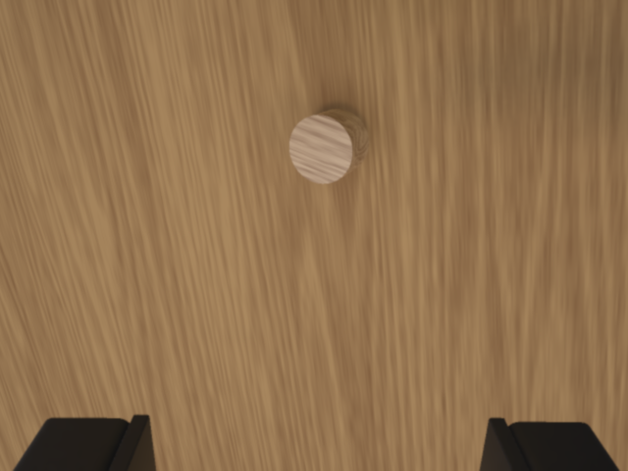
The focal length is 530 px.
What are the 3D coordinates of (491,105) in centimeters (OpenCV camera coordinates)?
(8.1, -6.0, 24.4)

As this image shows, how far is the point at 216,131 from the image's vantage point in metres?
0.310

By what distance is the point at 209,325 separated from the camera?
0.362 metres

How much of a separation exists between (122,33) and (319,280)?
0.185m

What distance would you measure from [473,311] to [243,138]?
158 mm

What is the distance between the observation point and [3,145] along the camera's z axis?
0.389 m

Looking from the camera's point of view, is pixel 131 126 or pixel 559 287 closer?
pixel 559 287

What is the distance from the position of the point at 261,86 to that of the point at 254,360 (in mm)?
177

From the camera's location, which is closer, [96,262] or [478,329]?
[478,329]

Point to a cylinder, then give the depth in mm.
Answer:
[329,145], 257 mm

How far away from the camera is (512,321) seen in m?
0.273

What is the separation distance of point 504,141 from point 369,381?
16.1cm

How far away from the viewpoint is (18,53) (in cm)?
35.4

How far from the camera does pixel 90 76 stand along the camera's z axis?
1.099 ft

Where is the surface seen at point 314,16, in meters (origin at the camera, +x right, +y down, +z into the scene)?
(0.000, -0.108, 0.264)

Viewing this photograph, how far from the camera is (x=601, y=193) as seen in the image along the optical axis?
0.237 m

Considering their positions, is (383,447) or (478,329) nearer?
(478,329)

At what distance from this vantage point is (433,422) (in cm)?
31.3
